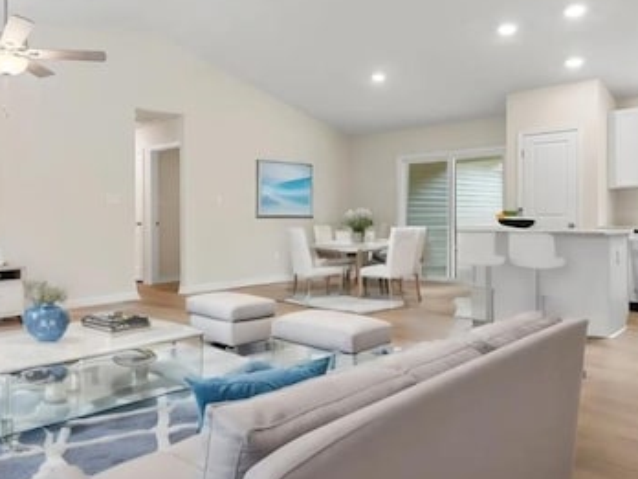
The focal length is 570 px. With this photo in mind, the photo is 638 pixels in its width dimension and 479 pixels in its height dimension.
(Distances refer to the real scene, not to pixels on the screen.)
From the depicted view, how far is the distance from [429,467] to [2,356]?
2.28 meters

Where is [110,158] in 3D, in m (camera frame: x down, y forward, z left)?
(-0.93, 6.29, 2.41)

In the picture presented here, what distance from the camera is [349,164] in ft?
32.1

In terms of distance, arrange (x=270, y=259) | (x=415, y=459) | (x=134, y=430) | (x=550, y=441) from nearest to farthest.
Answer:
(x=415, y=459) < (x=550, y=441) < (x=134, y=430) < (x=270, y=259)

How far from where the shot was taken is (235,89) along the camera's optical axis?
7.74 meters

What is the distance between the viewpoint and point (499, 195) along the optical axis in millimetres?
8617

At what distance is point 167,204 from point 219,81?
7.22 feet

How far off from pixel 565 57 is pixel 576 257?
2233mm

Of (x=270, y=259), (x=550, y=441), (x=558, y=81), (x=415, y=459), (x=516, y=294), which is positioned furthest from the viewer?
(x=270, y=259)

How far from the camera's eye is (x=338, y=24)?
598 centimetres

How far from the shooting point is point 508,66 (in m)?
6.56

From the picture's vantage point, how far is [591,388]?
3626 mm

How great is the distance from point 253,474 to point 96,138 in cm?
603

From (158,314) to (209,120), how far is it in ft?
9.72

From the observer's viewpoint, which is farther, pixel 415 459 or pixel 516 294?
pixel 516 294

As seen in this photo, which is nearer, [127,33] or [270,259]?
[127,33]

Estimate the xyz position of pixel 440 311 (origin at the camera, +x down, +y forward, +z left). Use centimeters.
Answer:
(76, 622, -127)

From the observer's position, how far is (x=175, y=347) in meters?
3.86

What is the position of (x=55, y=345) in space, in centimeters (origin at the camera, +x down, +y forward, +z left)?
(57, 287, 141)

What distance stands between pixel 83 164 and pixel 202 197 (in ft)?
5.67

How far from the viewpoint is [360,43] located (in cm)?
636

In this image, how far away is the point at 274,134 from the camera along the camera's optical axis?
8.32m
